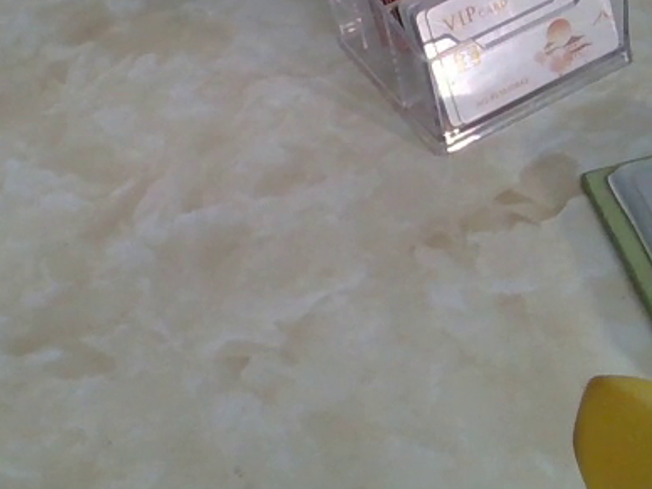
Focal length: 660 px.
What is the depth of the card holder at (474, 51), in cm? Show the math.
True span ≈ 13.3 cm
Opposite edges: (340, 34), (628, 28)
Apparent span = √((628 - 340)² + (34 - 28)²) = 288 px
Depth = focal length · true span / apparent span = 660 · 13.3 / 288 = 30.5 cm
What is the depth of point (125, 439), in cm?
24.9
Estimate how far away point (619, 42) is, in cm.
30.2
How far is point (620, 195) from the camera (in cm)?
25.9
